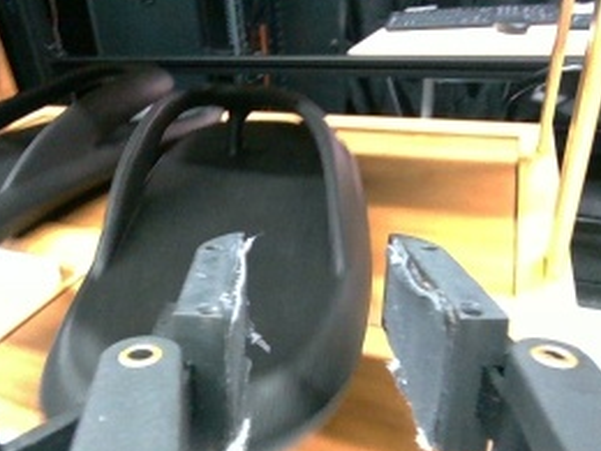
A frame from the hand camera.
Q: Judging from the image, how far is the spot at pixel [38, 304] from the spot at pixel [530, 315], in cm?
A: 48.6 cm
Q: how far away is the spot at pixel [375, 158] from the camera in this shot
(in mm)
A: 328 mm
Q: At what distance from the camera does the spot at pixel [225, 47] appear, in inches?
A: 71.1 in
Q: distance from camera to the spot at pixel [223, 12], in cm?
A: 177.3 cm
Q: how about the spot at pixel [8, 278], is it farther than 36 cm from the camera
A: Yes
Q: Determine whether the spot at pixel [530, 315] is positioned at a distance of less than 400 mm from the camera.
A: Yes
